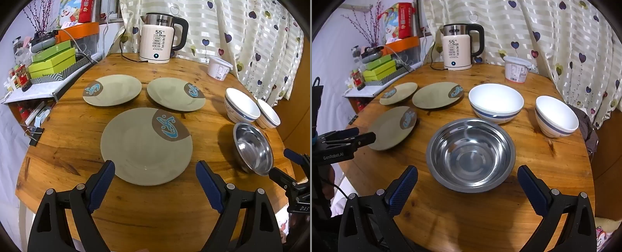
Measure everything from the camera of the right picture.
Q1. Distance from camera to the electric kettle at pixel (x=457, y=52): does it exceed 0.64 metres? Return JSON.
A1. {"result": false}

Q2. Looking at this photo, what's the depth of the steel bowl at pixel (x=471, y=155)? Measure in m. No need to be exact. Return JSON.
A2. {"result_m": 0.20}

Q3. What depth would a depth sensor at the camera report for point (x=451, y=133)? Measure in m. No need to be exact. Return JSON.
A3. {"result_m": 0.20}

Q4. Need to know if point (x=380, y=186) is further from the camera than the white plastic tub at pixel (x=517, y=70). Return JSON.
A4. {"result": false}

